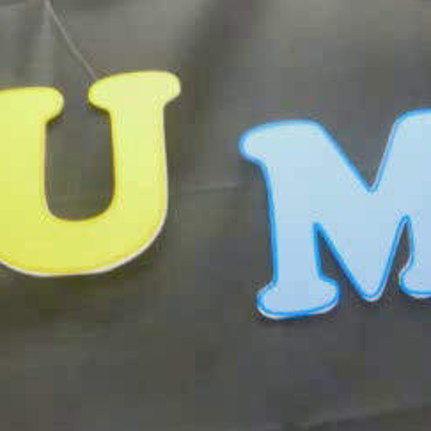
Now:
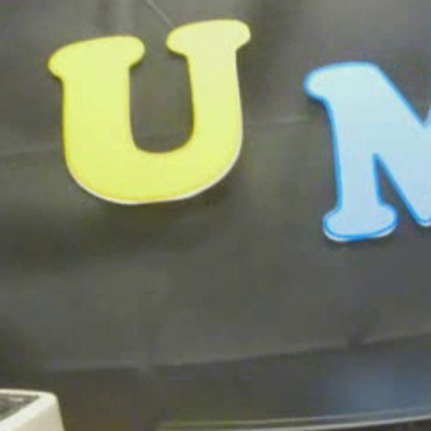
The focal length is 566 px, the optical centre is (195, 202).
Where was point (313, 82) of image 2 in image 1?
[249, 142]
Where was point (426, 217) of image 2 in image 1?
[371, 291]
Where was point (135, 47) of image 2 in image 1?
[54, 99]
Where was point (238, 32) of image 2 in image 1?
[167, 85]
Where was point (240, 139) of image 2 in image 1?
[166, 204]
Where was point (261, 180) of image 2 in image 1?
[189, 251]
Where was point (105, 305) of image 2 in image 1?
[15, 385]
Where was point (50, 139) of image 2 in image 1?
out of view
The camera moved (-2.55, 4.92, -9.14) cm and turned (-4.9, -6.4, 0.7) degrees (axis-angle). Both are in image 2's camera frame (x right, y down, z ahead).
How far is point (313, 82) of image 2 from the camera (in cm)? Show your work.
Match in image 1: (249, 142)
Lens distortion: too large to triangulate
Depth ≈ 92.6 cm
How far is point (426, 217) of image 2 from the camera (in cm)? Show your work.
Match in image 1: (371, 291)
Lens distortion: too large to triangulate
Depth ≈ 84.7 cm
